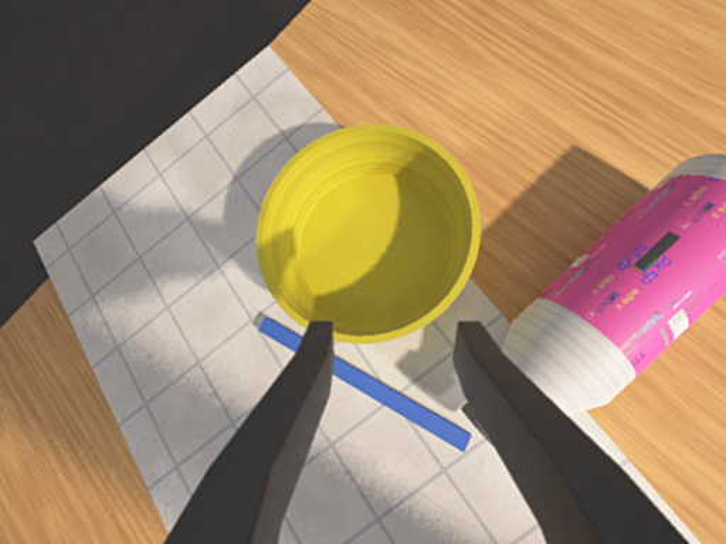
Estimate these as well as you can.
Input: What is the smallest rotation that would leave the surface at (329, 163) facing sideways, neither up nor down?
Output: about 12°
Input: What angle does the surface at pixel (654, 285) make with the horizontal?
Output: about 4°
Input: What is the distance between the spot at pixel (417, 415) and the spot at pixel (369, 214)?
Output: about 13.7 cm
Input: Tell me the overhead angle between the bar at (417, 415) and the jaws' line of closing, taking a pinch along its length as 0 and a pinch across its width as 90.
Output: about 28°
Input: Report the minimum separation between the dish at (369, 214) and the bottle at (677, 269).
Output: about 3.4 cm
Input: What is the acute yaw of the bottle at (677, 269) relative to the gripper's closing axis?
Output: about 43°
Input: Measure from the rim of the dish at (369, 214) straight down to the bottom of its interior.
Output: about 4.1 cm
